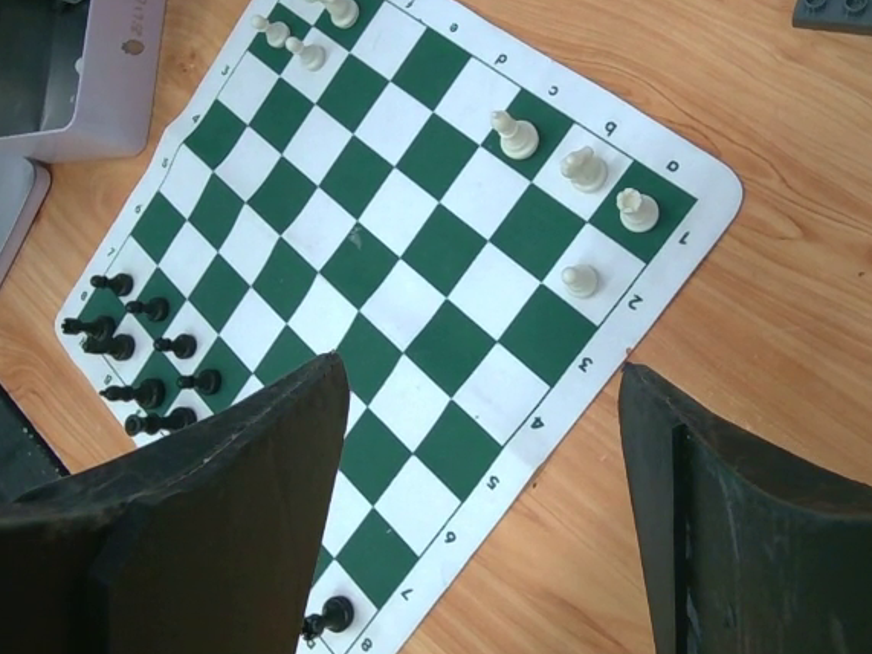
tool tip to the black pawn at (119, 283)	37.6 centimetres
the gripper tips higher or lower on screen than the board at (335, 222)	Lower
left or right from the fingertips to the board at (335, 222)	Left
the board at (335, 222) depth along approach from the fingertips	19.1 centimetres
